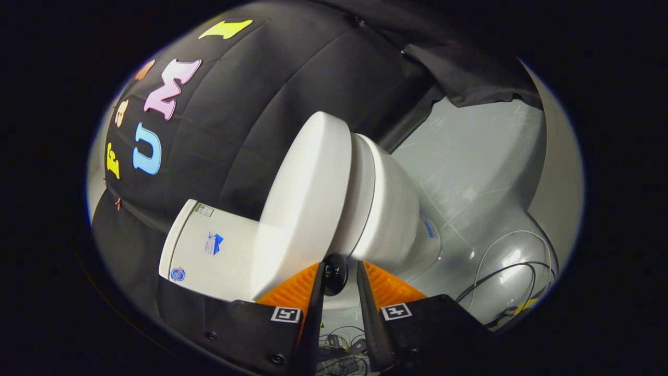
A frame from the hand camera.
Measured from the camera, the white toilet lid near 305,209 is 15.1 cm away.
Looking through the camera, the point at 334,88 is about 54.0 cm away.
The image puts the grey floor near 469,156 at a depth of 42.8 cm.
